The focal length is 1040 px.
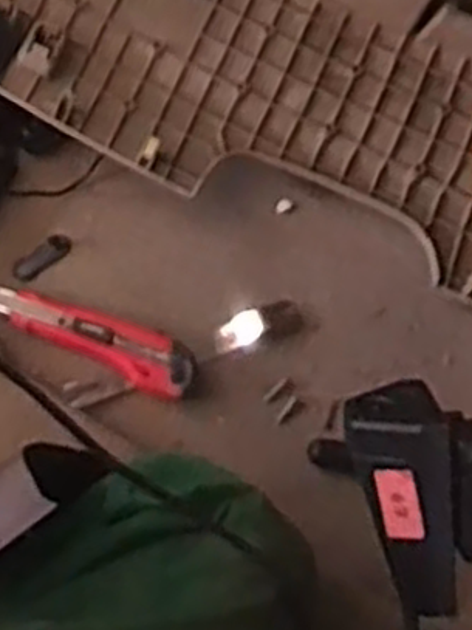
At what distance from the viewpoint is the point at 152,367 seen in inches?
30.26

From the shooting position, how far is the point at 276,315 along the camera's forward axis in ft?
2.58

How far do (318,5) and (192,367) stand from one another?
0.994 ft

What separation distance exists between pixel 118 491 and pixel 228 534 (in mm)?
65

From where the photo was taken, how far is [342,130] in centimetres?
81.0

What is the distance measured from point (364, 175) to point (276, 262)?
9.6cm

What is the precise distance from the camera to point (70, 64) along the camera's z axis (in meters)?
0.77

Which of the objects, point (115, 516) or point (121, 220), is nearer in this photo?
point (115, 516)

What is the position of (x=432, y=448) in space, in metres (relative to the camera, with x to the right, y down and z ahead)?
(0.060, 0.040, 0.336)

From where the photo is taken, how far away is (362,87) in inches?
31.88

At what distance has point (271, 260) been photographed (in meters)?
0.82

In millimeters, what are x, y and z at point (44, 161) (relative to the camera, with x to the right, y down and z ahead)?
(-152, -121, 812)

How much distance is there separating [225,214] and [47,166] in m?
0.15

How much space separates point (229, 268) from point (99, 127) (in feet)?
0.48

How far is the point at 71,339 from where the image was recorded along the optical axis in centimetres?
76.9

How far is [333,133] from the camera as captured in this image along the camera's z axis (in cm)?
81.0

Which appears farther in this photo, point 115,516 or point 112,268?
point 112,268

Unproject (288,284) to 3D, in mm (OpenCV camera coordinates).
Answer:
(40, -24, 811)

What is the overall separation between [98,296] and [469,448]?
1.591ft

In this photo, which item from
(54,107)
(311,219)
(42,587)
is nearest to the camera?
(42,587)

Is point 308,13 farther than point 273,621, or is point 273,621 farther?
point 308,13

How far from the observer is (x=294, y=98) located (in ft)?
2.65

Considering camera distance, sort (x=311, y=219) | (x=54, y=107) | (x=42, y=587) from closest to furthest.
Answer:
(x=42, y=587)
(x=54, y=107)
(x=311, y=219)
